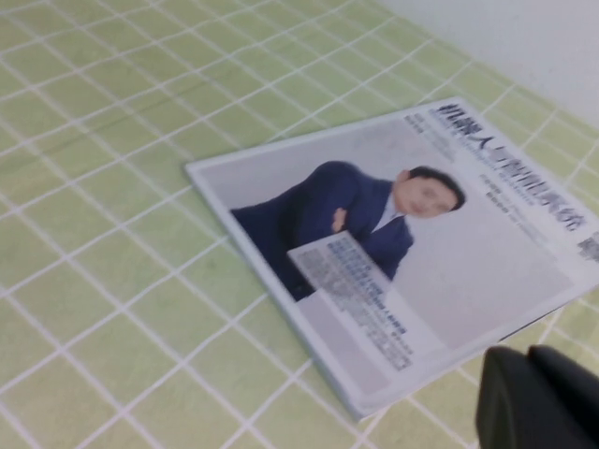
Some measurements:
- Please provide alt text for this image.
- A magazine-like publication with a person in a dark suit on its cover lies on a pale green surface with a grid of light lines.
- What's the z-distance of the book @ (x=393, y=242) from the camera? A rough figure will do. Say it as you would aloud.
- Forty centimetres.
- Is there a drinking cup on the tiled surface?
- No, there is not.
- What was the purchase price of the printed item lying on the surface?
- The photo cannot show that.
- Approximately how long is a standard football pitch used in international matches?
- Roughly 100 to 110 metres.
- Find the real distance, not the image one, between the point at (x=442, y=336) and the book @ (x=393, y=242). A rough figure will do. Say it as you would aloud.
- Seven centimetres.
